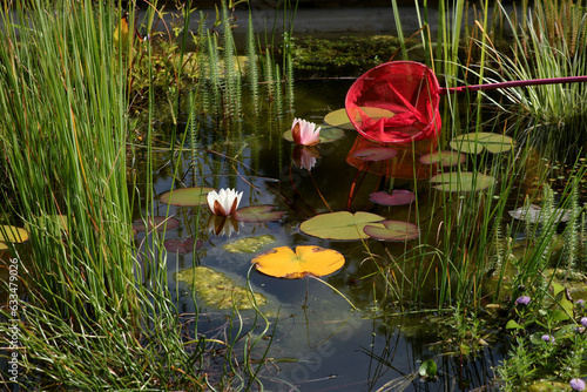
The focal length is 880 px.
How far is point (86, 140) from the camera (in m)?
1.381
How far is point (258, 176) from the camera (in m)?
1.933
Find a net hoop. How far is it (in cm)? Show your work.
Pixel: (396, 103)
Opposite edges: (345, 105), (439, 101)
Size in the image = √((439 - 345)² + (105 - 101)²) = 94 px
Physical size ≈ 23.0 cm
Depth = focal length × physical size / size in the image = 880 × 23.0 / 94 = 215.3 cm
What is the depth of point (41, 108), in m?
1.409
